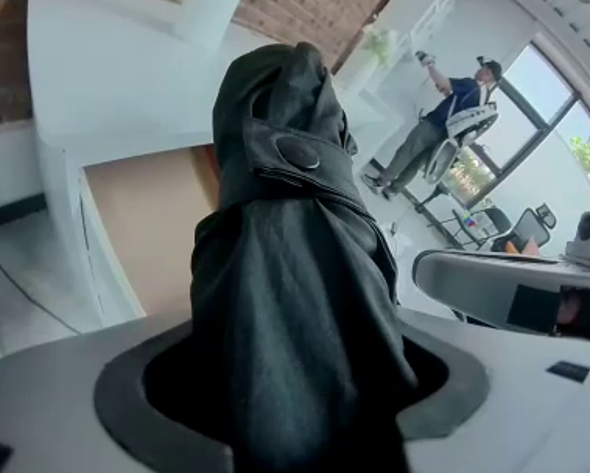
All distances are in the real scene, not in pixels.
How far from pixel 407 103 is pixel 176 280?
278.9cm

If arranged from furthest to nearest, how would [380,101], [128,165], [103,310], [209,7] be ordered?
[380,101], [103,310], [128,165], [209,7]

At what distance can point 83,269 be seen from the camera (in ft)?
1.058

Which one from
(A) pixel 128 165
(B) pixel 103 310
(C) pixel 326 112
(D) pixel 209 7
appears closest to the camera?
(C) pixel 326 112

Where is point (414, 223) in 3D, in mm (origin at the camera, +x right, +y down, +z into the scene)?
(1371, -118, 2549)

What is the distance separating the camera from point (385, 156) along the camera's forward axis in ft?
8.773

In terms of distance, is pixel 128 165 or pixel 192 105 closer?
pixel 192 105

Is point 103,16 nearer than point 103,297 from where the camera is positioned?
Yes

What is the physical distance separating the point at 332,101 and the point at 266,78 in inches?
1.42

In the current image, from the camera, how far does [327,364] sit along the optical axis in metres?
0.073

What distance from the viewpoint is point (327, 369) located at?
0.073m

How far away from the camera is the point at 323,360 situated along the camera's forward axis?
0.241 feet

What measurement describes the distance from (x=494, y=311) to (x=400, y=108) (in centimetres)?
282.3

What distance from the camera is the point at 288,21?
2.644 ft

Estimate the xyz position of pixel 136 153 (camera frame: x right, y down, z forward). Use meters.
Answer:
(-0.184, -0.089, 0.228)

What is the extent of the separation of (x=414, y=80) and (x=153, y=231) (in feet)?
9.273

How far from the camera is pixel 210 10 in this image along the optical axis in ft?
0.827

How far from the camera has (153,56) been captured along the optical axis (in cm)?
20.8

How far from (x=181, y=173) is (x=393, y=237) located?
1.968 meters

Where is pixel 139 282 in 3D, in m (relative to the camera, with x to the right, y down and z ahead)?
(-0.242, 0.080, 0.336)

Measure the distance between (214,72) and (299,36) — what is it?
3.477 feet

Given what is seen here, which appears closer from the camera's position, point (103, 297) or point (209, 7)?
point (209, 7)

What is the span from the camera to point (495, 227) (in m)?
2.235
